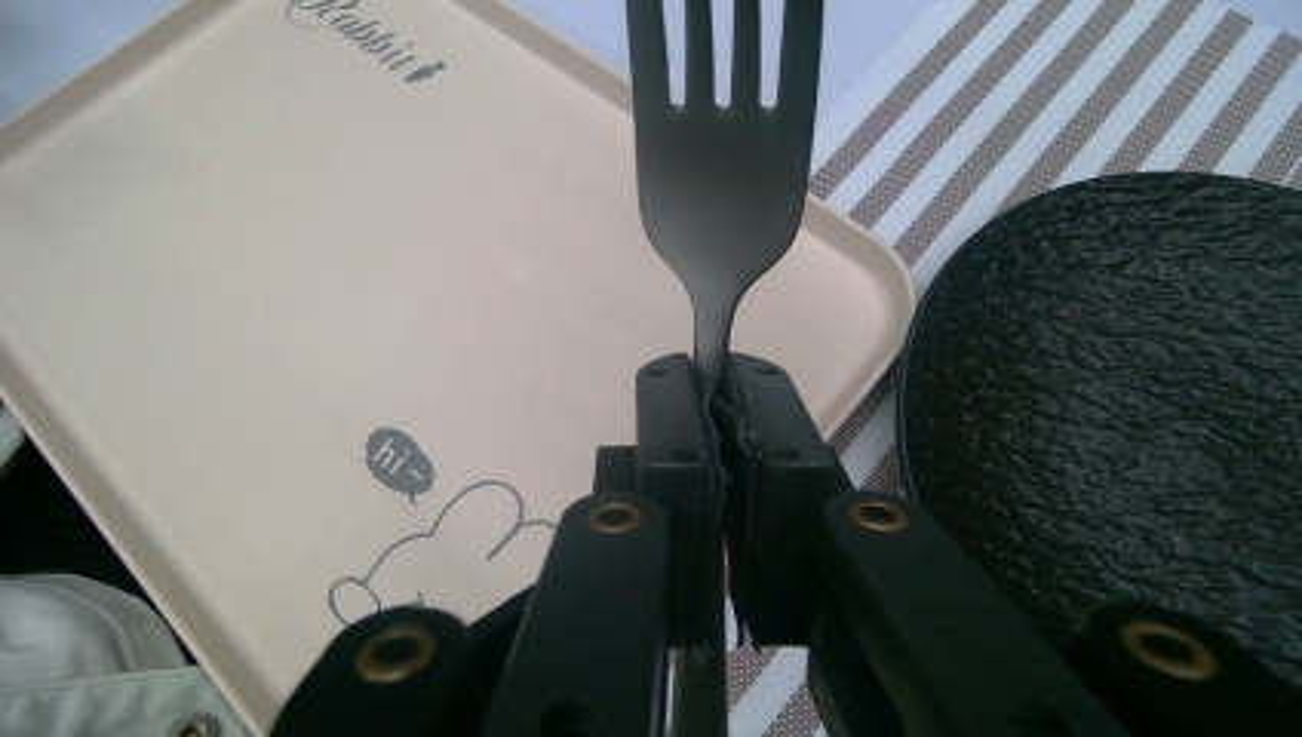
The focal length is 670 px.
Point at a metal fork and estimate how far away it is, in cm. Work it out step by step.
Position in the image: (720, 155)
Edges: (640, 191), (806, 191)
Size in the image = 806 - 640 = 166 px
Physical size ≈ 2.5 cm
Depth = focal length · physical size / size in the image = 670 · 2.5 / 166 = 10.1 cm
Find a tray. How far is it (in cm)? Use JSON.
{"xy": [345, 299], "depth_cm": 27.6}
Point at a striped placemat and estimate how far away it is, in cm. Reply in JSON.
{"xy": [1027, 96], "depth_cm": 29.0}
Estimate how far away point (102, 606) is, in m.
0.30
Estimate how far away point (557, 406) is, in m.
0.25
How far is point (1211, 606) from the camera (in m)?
0.20
